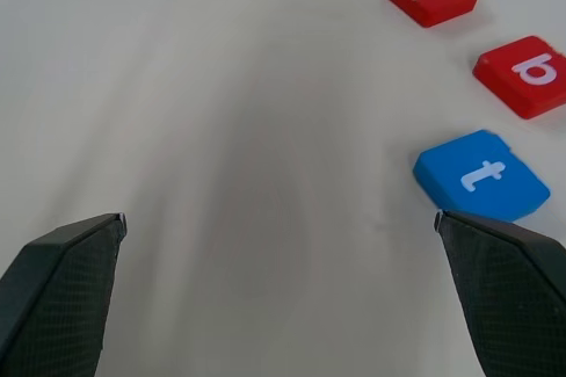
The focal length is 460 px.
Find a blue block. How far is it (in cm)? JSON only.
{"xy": [470, 173], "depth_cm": 15.0}
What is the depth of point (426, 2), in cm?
21.0
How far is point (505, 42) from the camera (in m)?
0.198
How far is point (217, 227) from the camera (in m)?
0.153
